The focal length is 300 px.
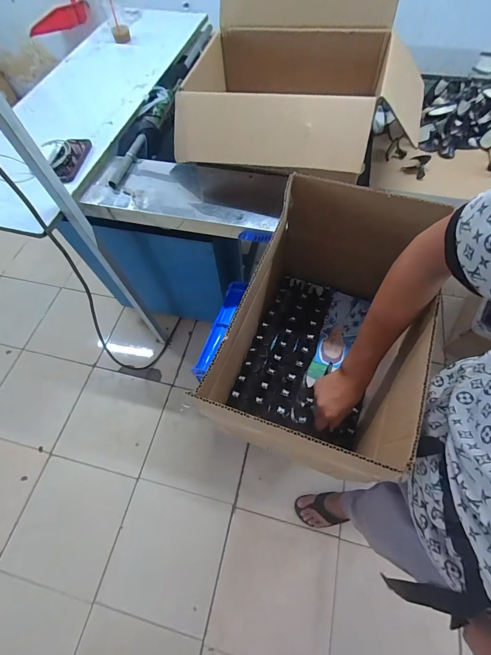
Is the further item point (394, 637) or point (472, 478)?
point (394, 637)

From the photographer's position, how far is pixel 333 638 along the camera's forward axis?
0.96 m

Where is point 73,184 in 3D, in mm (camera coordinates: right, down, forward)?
(-454, -377, 786)

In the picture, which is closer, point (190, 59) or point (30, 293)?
point (190, 59)

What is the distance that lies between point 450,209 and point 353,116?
276mm

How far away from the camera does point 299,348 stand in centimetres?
70.8

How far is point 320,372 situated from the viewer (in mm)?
694

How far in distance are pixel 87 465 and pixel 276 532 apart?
78.9cm

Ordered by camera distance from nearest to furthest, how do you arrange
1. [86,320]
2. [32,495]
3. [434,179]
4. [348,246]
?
[348,246] → [434,179] → [32,495] → [86,320]

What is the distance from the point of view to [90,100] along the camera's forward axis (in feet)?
3.81

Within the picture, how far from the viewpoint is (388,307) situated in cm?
42.9

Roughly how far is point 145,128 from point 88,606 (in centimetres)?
156.2

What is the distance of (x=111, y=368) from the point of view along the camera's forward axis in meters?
1.41

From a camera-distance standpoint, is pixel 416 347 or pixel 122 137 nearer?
pixel 416 347

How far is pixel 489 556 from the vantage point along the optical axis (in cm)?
28.4

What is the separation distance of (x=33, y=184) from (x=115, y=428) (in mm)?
951

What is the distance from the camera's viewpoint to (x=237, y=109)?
2.060ft

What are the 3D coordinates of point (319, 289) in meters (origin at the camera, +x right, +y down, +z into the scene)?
(0.194, -0.099, 0.782)

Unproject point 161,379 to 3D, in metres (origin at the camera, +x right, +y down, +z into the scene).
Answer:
(-0.386, 0.238, 1.369)

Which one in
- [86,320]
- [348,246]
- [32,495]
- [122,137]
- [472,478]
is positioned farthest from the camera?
[86,320]

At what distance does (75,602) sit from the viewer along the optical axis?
102.4 cm

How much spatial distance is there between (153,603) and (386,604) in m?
0.77

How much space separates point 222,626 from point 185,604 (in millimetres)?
138
